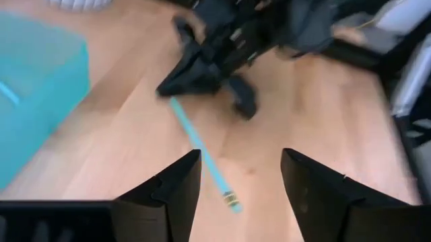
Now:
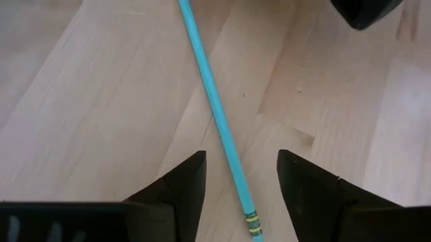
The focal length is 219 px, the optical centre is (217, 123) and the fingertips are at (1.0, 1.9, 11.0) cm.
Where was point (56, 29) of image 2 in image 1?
[106, 122]
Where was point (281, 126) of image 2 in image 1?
[235, 163]
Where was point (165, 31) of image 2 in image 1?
[164, 121]
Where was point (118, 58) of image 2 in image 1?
[139, 134]
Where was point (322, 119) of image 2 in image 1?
[257, 159]
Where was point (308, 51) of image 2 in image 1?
[244, 125]
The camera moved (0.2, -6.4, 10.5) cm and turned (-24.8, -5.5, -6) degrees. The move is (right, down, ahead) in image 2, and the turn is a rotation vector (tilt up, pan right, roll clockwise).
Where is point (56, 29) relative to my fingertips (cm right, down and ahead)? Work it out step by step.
In image 1: (106, 122)
Lens distortion: small
Without the rotation = (106, 122) rotated by (24.8, 5.5, 6) degrees = (127, 11)
Shift in x = 127 - 56 = 71 px
Pixels from centre = 127 - 217 = -90 px
Depth = (focal length * move right - pixels from centre * move ahead) / shift = (219 * 0.2 - (-90) * 10.5) / 71 = (43.8 - (-945)) / 71 = 988.8 / 71 = 13.9 cm
Right of the camera: about -10.4 cm
Down from the camera: about -6.1 cm
From the fingertips = (right, down, depth) - fingertips = (-10.4, -6.1, 13.9) - (1.0, 1.9, 11.0) = (-11.4, -8.0, 2.9) cm
Would closing now pinch that exact spot? no
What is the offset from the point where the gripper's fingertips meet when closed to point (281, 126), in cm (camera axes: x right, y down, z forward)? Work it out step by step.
In image 1: (235, 163)
Lens distortion: small
Without the rotation = (235, 163) rotated by (24.8, 5.5, 6) degrees = (258, 69)
Shift in y = 69 - 126 = -57 px
Pixels from centre = 69 - 123 = -54 px
Depth = (focal length * move down - pixels from centre * move ahead) / shift = (219 * (-6.4) - (-54) * 10.5) / (-57) = (-1401.6 - (-567)) / (-57) = -834.6 / (-57) = 14.6 cm
Right of the camera = (x - centre x) * depth / focal length = (281 - 217) * 14.6 / 219 = 4.3 cm
Down from the camera = (y - centre y) * depth / focal length = (126 - 123) * 14.6 / 219 = 0.2 cm
From the fingertips = (right, down, depth) - fingertips = (4.3, 0.2, 14.6) - (1.0, 1.9, 11.0) = (3.3, -1.7, 3.6) cm
Would closing now pinch that exact spot? no
